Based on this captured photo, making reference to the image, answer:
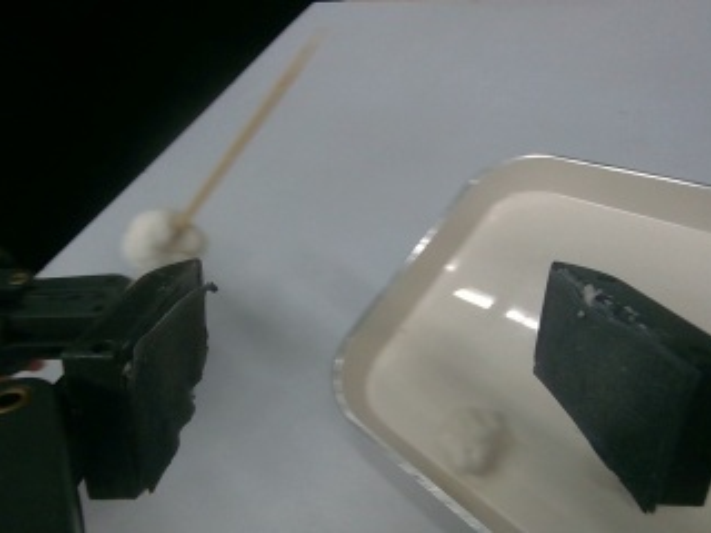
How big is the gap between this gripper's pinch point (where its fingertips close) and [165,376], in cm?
5.0

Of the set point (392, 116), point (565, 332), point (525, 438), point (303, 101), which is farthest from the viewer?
point (303, 101)

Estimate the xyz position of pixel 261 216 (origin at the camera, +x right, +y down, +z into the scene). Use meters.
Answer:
(-0.064, -0.034, 0.323)

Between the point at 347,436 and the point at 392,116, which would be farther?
the point at 392,116

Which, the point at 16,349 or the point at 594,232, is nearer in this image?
the point at 16,349

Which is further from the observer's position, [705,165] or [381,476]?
[705,165]

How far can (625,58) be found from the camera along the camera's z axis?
0.267 metres

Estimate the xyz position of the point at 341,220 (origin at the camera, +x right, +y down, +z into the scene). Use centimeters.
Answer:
(-0.9, -2.7, 28.8)

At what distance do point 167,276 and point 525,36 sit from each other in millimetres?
307

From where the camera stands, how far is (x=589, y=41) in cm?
28.7

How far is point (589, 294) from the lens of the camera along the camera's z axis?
0.088 meters

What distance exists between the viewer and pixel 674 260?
0.193 metres

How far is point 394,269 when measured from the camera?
250mm

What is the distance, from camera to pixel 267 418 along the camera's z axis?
0.229 meters

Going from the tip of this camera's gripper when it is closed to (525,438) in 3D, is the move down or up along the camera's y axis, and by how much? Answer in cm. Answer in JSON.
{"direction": "down", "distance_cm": 5.4}

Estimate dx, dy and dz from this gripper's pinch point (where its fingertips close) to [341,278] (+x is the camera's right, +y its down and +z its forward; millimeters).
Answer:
(-9, -2, 149)

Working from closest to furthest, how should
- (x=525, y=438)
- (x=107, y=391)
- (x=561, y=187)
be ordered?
(x=107, y=391) → (x=525, y=438) → (x=561, y=187)

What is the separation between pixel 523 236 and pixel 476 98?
11.4 centimetres

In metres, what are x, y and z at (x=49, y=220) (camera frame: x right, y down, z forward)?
(-0.468, -0.070, 0.705)

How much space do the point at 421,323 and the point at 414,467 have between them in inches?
2.67

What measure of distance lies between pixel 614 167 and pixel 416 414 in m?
0.132

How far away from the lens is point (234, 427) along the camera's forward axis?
0.769 feet

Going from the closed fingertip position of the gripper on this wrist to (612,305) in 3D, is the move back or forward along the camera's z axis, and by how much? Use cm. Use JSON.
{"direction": "back", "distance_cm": 2.9}

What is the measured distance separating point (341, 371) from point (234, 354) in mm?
82

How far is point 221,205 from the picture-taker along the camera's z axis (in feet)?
1.148

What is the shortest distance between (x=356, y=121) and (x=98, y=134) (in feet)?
1.650

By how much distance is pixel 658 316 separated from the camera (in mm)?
79
